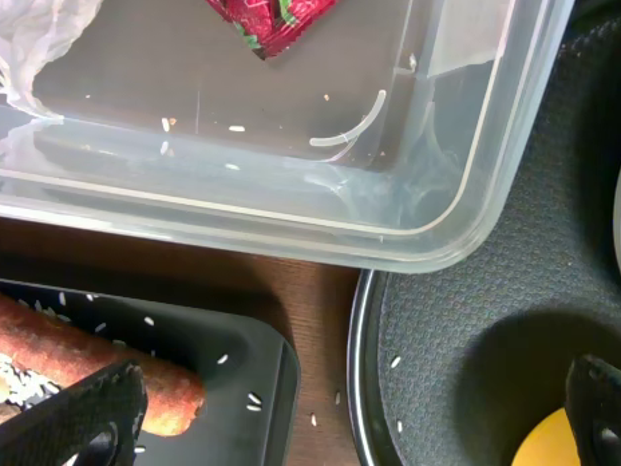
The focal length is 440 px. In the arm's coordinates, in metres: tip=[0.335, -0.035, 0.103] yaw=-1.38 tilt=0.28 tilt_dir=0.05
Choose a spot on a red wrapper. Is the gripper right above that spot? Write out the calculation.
Red wrapper: pixel (272, 10)
Going straight down, the gripper lands at: (346, 256)
Offset right in the image ≈ -0.030 m
Offset up in the image ≈ 0.102 m
Image right, in the arm's axes = (cos(yaw), sin(yaw)) = (cos(-1.38), sin(-1.38)) = (0.190, -0.982)
Image up, in the arm's axes = (-sin(yaw), cos(yaw)) = (0.982, 0.190)
Move = offset right * image right + offset up * image up = -0.030 * (0.190, -0.982) + 0.102 * (0.982, 0.190) = (0.094, 0.049) m
Goal = tip + move = (0.335, -0.035) + (0.094, 0.049) = (0.429, 0.014) m
Length of the move = sqrt(0.094^2 + 0.049^2) = 0.106 m
Lined up (within 0.02 m)? 0.106 >= 0.02, so no
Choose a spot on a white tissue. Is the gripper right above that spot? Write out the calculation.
White tissue: pixel (23, 22)
Going straight down, the gripper lands at: (346, 256)
Offset right in the image ≈ -0.120 m
Offset up in the image ≈ 0.095 m
Image right, in the arm's axes = (cos(yaw), sin(yaw)) = (cos(-1.38), sin(-1.38)) = (0.190, -0.982)
Image up, in the arm's axes = (-sin(yaw), cos(yaw)) = (0.982, 0.190)
Move = offset right * image right + offset up * image up = -0.120 * (0.190, -0.982) + 0.095 * (0.982, 0.190) = (0.070, 0.136) m
Goal = tip + move = (0.335, -0.035) + (0.070, 0.136) = (0.405, 0.101) m
Length of the move = sqrt(0.070^2 + 0.136^2) = 0.153 m
Lined up (within 0.02 m)? 0.153 >= 0.02, so no
